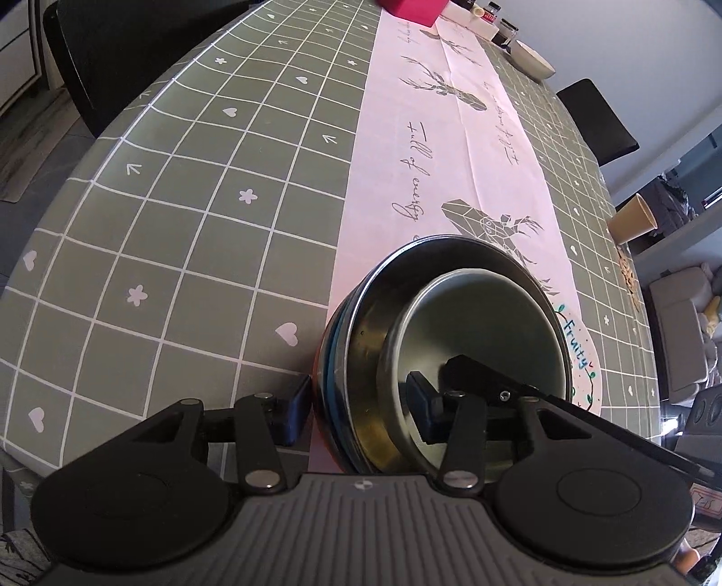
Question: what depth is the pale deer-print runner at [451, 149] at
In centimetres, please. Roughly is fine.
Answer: The camera is 36 cm from the pale deer-print runner at [451, 149].

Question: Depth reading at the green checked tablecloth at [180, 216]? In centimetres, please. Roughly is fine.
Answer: Its depth is about 21 cm.

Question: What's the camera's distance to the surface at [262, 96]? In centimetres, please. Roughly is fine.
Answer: Close to 28 cm.

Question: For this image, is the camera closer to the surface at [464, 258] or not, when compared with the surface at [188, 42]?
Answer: Yep.

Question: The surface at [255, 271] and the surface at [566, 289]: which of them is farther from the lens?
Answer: The surface at [566, 289] is farther.

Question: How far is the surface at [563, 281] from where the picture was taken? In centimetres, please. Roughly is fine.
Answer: Maybe 35 cm.

